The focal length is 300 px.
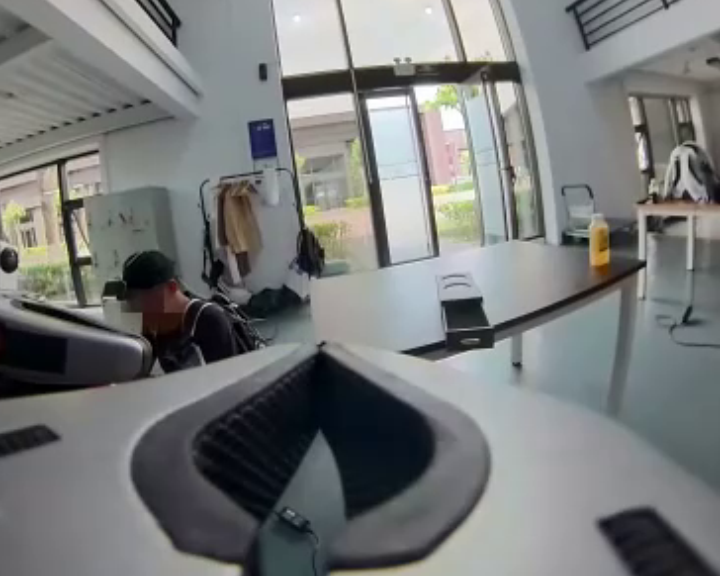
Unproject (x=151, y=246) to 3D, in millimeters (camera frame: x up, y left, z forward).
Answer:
(335, 2198, 2698)

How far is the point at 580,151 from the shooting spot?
3574 millimetres

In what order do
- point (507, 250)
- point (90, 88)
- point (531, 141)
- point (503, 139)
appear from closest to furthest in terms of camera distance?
point (507, 250) < point (90, 88) < point (503, 139) < point (531, 141)

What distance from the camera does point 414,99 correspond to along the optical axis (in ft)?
11.219

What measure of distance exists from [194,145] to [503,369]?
3.650 metres

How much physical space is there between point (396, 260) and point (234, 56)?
3.326 metres

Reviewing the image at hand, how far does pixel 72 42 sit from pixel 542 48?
5421 millimetres

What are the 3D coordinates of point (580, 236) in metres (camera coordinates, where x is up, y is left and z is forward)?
(0.525, -2.998, 3.638)

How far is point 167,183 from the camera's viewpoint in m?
2.920

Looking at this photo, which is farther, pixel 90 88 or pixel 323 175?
pixel 323 175

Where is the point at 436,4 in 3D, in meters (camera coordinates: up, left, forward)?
(3.970, -1.297, 3.067)

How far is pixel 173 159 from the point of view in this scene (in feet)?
9.351

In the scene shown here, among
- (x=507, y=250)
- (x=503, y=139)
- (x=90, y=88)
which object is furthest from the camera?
(x=503, y=139)

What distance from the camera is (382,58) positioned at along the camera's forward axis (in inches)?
124.36

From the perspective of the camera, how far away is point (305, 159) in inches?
132.34

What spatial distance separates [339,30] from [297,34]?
56.9 cm

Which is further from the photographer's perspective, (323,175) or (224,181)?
(323,175)

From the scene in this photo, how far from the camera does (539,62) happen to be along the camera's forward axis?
125.37 inches

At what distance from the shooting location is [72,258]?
323.0cm

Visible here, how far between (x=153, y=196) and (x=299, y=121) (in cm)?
197.5

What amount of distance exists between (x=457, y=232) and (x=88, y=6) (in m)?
4.445

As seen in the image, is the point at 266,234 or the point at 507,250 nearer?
the point at 507,250

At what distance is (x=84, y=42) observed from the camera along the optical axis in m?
0.910
